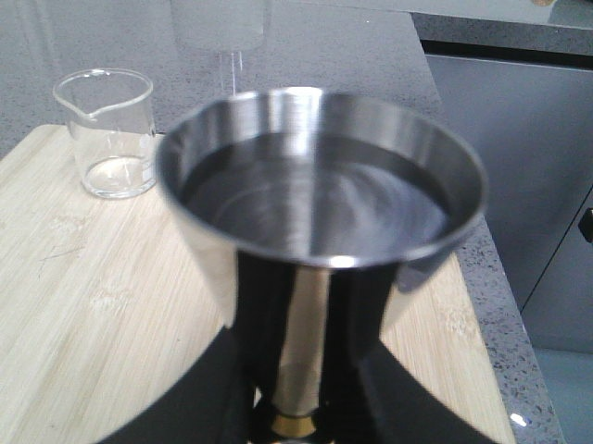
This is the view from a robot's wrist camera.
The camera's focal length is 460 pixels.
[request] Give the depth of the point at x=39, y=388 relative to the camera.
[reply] Approx. 6.9 inches.
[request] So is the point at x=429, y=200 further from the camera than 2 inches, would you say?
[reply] Yes.
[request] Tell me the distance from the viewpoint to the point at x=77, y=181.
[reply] Approx. 10.9 inches.
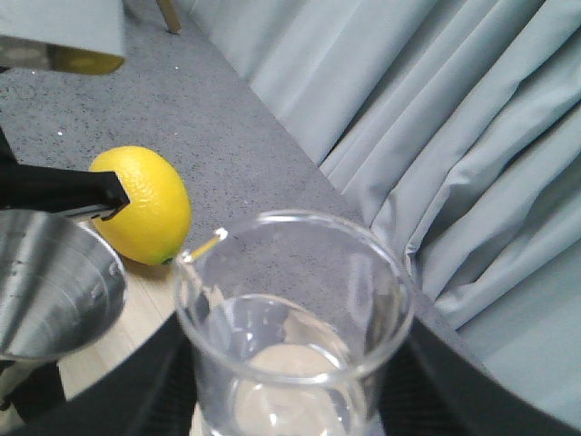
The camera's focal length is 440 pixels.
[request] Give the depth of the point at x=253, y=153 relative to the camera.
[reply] Approx. 22.6 inches.
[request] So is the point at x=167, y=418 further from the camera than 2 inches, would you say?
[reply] Yes.
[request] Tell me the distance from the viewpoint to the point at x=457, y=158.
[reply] Approx. 20.4 inches.
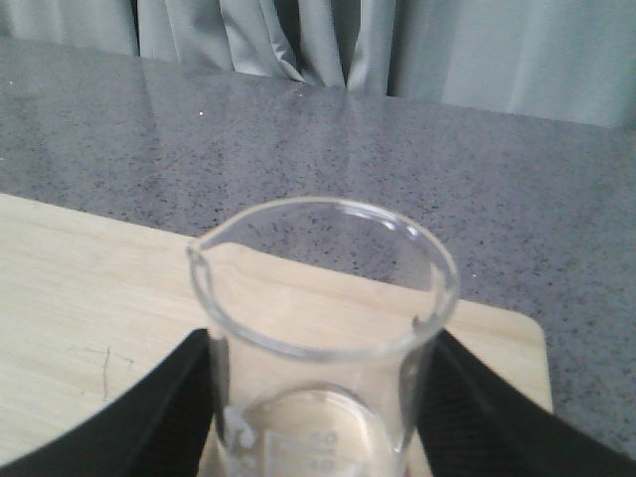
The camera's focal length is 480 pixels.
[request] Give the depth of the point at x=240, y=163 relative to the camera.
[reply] Approx. 12.5 inches.
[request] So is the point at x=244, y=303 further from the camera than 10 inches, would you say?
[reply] No.
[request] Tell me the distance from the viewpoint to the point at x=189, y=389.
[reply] Approx. 3.7 inches.
